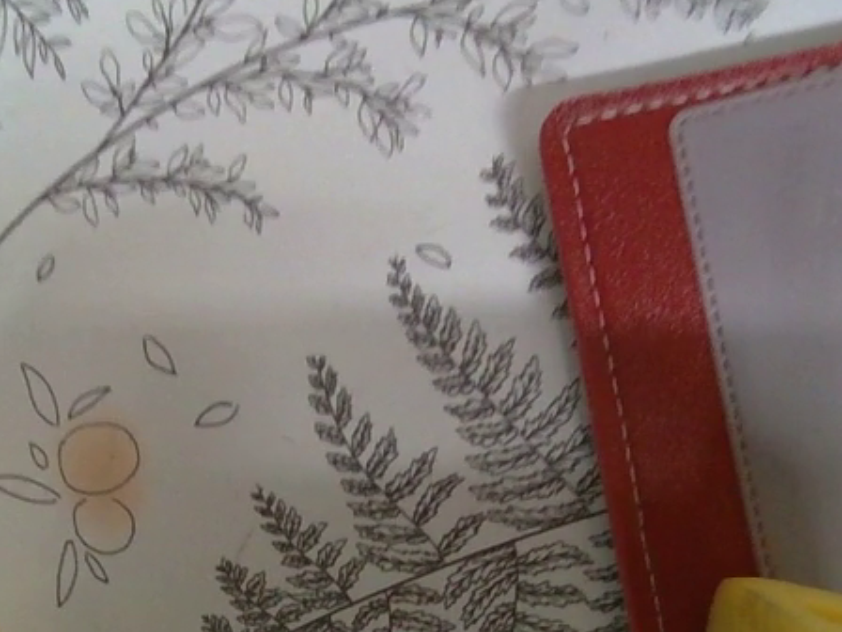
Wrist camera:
1. Depth to the red card holder at x=688, y=531, please.
9.6cm, roughly.
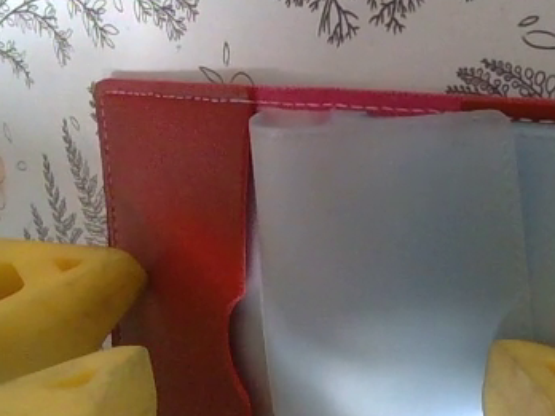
2. Depth to the red card holder at x=173, y=136, please.
13.9cm, roughly.
